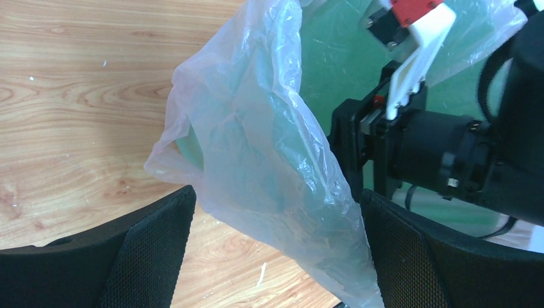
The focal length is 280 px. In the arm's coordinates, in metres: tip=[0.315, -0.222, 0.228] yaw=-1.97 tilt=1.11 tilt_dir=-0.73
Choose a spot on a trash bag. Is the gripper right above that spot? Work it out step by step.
Trash bag: at (256, 147)
Going straight down, the gripper lands at: (275, 191)
Offset right in the image ≈ -0.012 m
Offset up in the image ≈ 0.023 m
Image right, in the arm's axes = (cos(yaw), sin(yaw)) = (cos(-1.97), sin(-1.97)) = (-0.389, -0.921)
Image up, in the arm's axes = (-sin(yaw), cos(yaw)) = (0.921, -0.389)
Move = offset right · image right + offset up · image up = -0.012 · (-0.389, -0.921) + 0.023 · (0.921, -0.389) = (0.026, 0.002) m
Target = tip + move = (0.315, -0.222) + (0.026, 0.002) = (0.341, -0.220) m
Length of the move = √(0.026² + 0.002²) = 0.026 m
Lined up (within 0.02 m)? 0.026 ≥ 0.02, so no
